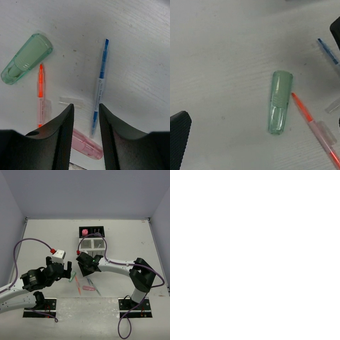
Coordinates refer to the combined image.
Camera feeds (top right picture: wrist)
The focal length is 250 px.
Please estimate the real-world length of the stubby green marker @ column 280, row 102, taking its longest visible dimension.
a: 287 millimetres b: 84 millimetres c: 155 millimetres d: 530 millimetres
b: 84 millimetres
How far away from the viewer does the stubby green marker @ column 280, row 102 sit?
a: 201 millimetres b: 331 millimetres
b: 331 millimetres
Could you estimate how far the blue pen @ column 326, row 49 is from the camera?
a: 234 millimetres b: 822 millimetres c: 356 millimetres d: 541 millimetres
c: 356 millimetres
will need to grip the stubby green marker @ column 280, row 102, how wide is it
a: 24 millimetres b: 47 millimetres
a: 24 millimetres
